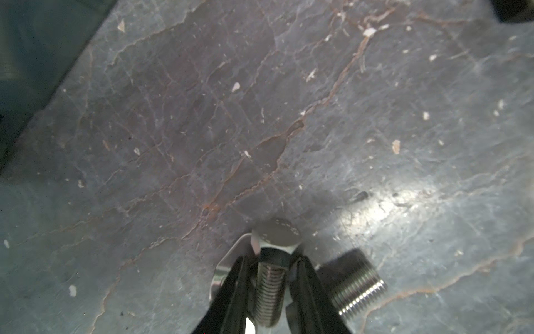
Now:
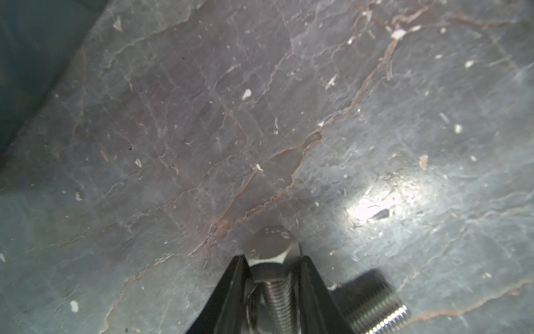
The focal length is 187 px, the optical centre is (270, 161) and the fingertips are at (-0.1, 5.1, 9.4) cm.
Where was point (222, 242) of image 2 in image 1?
[213, 224]
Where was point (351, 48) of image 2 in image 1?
[328, 44]
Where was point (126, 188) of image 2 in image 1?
[125, 175]
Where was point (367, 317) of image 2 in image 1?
[348, 291]
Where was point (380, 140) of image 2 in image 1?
[356, 127]
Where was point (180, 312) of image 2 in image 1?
[173, 294]
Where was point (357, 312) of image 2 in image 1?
[338, 287]
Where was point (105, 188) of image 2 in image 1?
[105, 175]
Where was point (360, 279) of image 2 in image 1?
[342, 259]
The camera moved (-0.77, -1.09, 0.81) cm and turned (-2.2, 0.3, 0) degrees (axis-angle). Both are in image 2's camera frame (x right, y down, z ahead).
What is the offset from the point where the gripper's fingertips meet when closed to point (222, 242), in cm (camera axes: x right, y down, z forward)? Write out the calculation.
In image 1: (213, 224)
Lens distortion: small
Without the rotation = (213, 224) rotated by (2.2, -0.3, 0) degrees = (213, 216)
Disparity in y = 216 - 242 = -26 px
Pixels from centre = 216 - 161 = 55 px
Depth = (focal length × move down - pixels from centre × move ahead) / disparity = (187 × (-1.09) - 55 × 0.81) / (-26) = (-203.83 - 44.55) / (-26) = -248.38 / (-26) = 9.6 cm
Right of the camera ≈ -2.5 cm
Down from the camera ≈ 3.9 cm
Offset = (right, down, depth) - fingertips = (-2.5, 3.9, 9.6) - (-0.1, 5.1, 9.4) = (-2.4, -1.2, 0.2) cm
Would closing now pinch that exact spot? maybe
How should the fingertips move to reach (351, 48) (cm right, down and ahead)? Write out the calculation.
In image 1: (328, 44)
Lens distortion: small
Without the rotation = (328, 44) rotated by (2.2, -0.3, 0) degrees = (328, 34)
Disparity in x = 328 - 351 = -23 px
Pixels from centre = 328 - 270 = 58 px
Depth = (focal length × move right - pixels from centre × move ahead) / disparity = (187 × (-0.77) - 58 × 0.81) / (-23) = (-143.99 - 46.98) / (-23) = -190.97 / (-23) = 8.3 cm
Right of the camera ≈ 3.6 cm
Down from the camera ≈ -4.7 cm
Offset = (right, down, depth) - fingertips = (3.6, -4.7, 8.3) - (-0.1, 5.1, 9.4) = (3.7, -9.8, -1.1) cm
Would closing now pinch that exact spot? no
